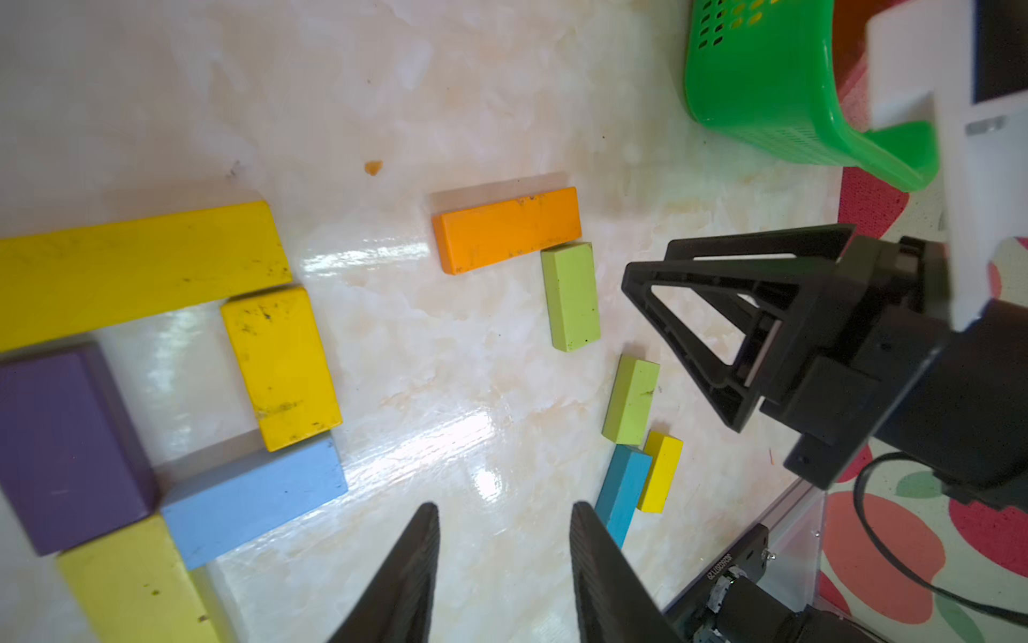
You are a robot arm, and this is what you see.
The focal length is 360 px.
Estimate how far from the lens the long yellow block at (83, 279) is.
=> 0.114 meters
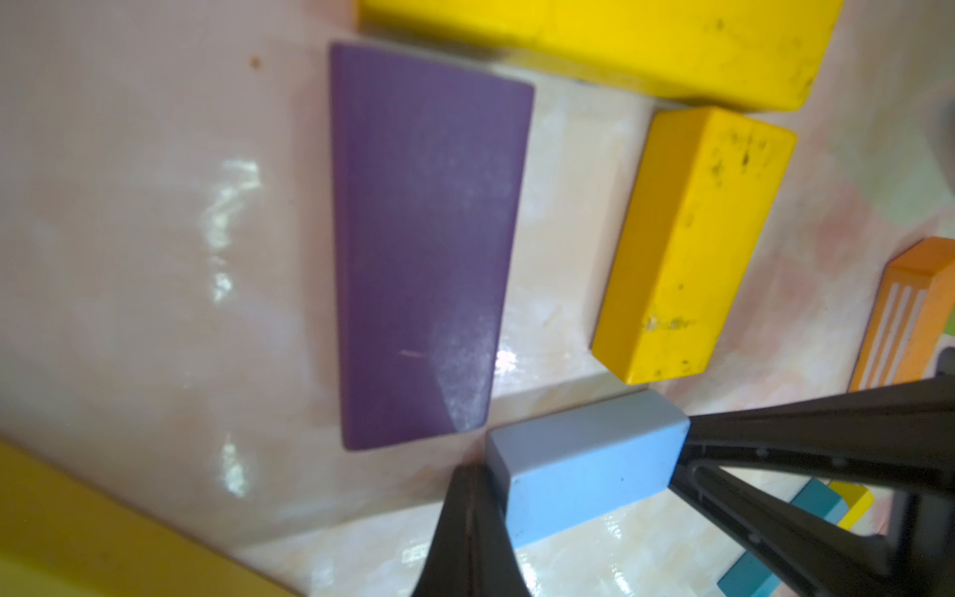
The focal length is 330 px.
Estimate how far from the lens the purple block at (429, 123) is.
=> 0.046 meters
